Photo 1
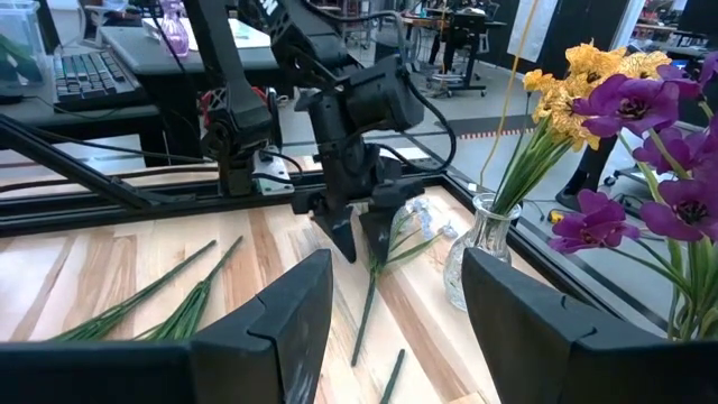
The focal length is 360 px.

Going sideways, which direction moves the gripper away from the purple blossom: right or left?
Left
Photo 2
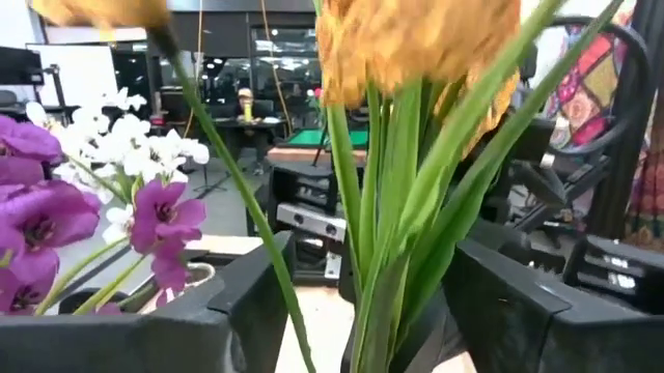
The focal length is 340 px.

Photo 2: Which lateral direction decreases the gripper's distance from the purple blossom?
Left
